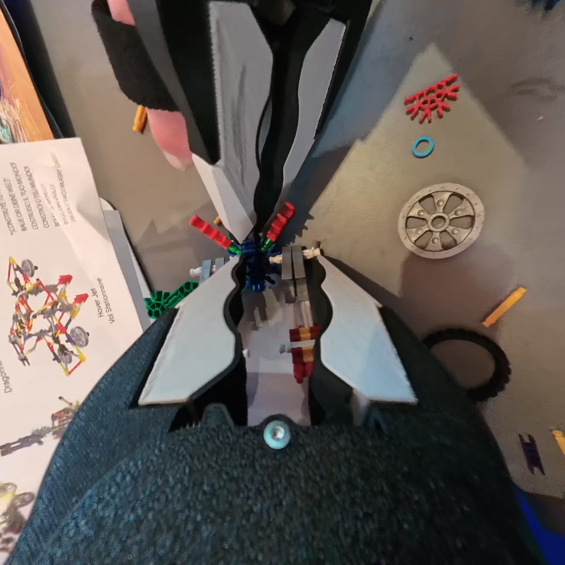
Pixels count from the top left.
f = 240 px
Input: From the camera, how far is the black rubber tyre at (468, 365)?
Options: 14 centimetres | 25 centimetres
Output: 14 centimetres
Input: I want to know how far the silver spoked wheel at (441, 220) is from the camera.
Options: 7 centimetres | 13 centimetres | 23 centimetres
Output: 13 centimetres
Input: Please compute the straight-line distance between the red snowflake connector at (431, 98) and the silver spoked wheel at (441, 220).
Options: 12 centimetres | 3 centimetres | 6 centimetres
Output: 6 centimetres
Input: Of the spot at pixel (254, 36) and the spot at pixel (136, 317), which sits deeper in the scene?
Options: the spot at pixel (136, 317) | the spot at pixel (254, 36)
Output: the spot at pixel (136, 317)
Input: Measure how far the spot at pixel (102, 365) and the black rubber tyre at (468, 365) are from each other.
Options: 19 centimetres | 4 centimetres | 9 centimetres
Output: 19 centimetres
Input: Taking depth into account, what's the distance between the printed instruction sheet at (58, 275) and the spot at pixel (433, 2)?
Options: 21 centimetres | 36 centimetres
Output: 21 centimetres
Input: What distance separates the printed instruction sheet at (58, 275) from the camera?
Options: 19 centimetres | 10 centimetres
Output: 10 centimetres
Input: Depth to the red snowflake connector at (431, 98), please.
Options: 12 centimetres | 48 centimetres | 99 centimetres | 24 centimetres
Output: 12 centimetres
